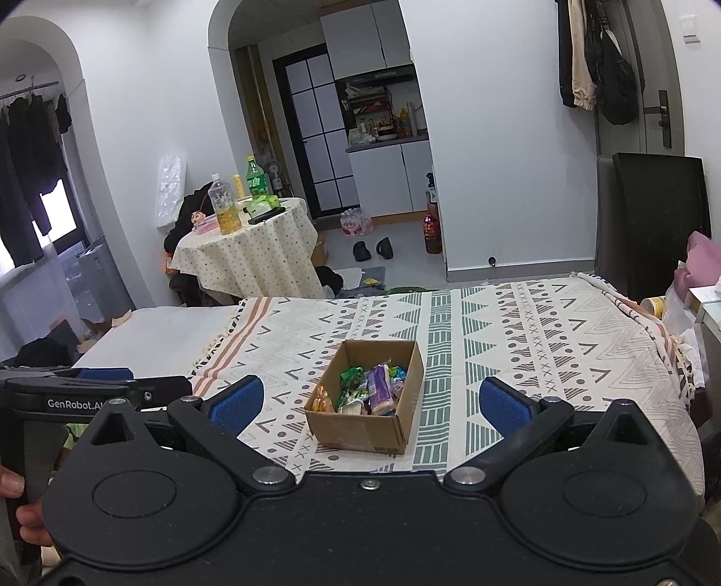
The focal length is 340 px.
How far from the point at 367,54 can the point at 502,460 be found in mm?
3216

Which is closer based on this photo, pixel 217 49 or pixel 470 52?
pixel 470 52

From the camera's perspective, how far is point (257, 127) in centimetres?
319.0

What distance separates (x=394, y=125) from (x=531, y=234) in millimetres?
1905

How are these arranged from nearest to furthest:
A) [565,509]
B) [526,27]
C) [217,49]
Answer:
1. [565,509]
2. [526,27]
3. [217,49]

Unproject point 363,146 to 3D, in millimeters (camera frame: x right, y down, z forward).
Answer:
(-56, -1334, 2779)

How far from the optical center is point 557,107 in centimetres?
131.7

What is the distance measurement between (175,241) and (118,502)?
200.1cm

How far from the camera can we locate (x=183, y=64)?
149.3cm

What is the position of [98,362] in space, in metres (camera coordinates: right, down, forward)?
(-1.089, 0.263, 1.004)

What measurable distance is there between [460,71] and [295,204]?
3.464 ft

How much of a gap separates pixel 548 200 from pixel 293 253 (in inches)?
53.30

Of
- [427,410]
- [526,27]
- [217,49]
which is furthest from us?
[217,49]

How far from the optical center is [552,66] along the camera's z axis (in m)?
1.203

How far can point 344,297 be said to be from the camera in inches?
79.62

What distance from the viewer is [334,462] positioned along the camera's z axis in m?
0.515

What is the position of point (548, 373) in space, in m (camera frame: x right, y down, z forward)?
(0.352, 0.152, 0.584)

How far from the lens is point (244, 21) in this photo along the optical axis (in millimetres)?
2078

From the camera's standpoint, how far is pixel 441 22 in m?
1.221

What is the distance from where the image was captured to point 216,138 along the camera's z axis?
1.748 meters

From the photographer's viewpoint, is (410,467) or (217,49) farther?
(217,49)

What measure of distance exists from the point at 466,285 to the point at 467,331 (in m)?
1.182

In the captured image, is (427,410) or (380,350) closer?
(427,410)
